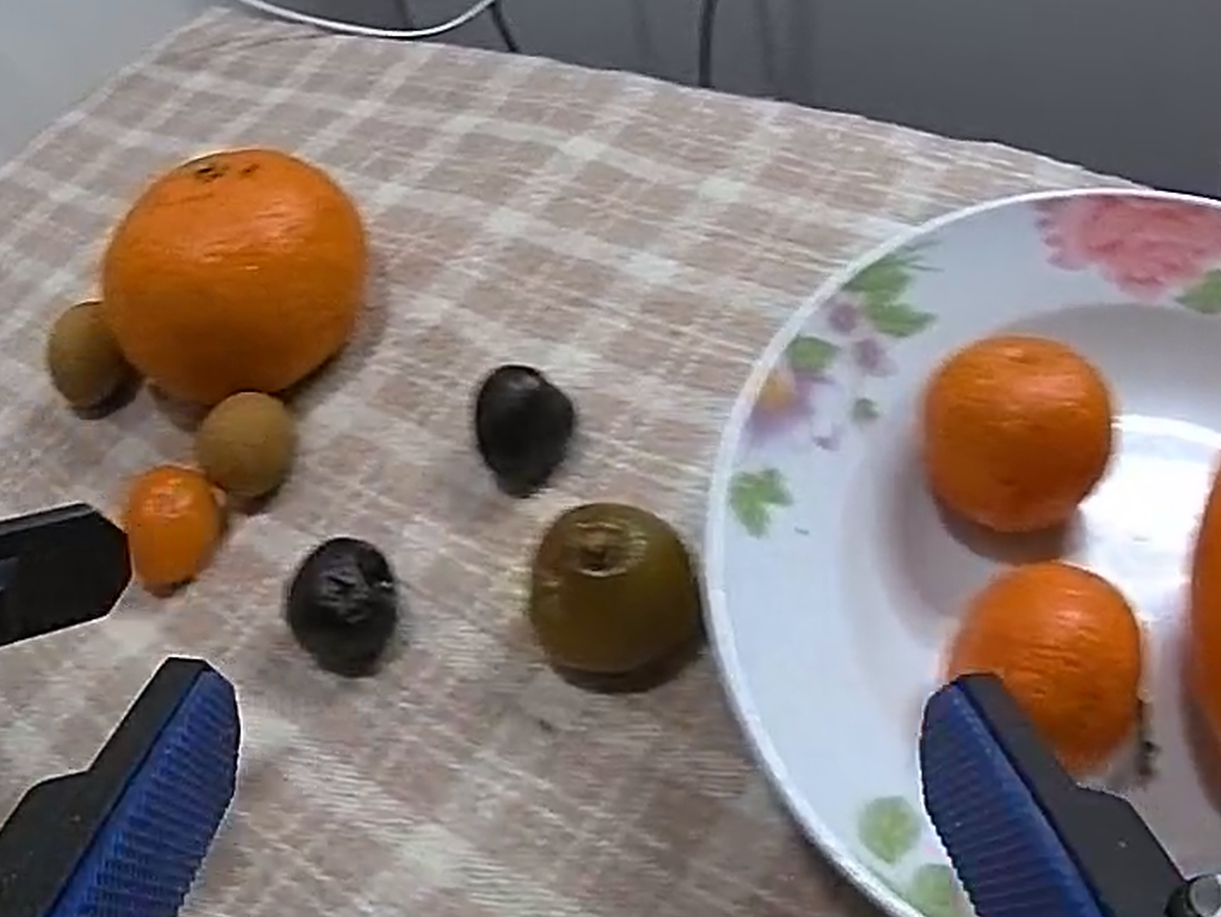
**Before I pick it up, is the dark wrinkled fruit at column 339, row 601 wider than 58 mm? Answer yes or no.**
No.

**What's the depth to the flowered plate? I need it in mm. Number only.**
188

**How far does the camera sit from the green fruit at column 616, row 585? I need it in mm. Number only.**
190

